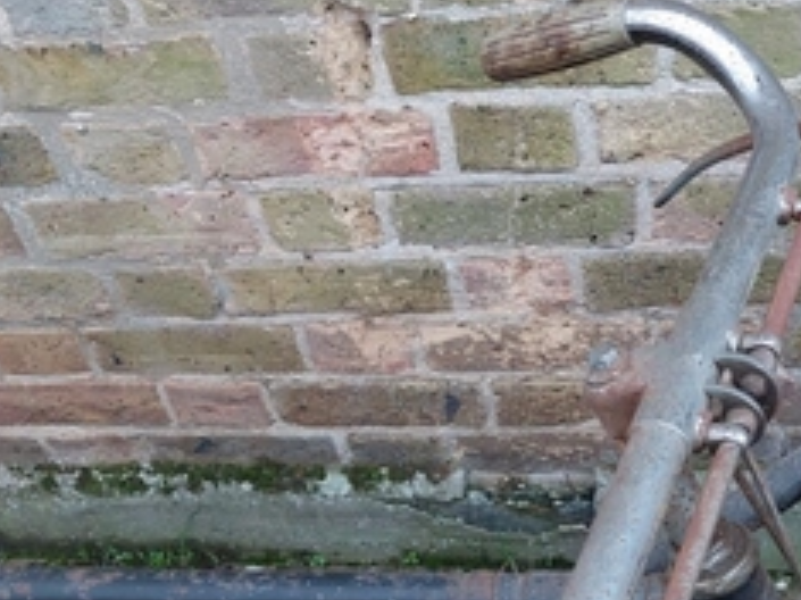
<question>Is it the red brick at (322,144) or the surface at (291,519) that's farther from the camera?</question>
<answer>the surface at (291,519)</answer>
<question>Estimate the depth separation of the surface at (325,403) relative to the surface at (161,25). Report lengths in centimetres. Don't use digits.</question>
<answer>thirty-seven centimetres</answer>
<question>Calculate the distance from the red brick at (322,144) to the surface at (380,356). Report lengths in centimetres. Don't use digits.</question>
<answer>twenty-eight centimetres</answer>
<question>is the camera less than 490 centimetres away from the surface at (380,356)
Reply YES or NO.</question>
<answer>YES</answer>
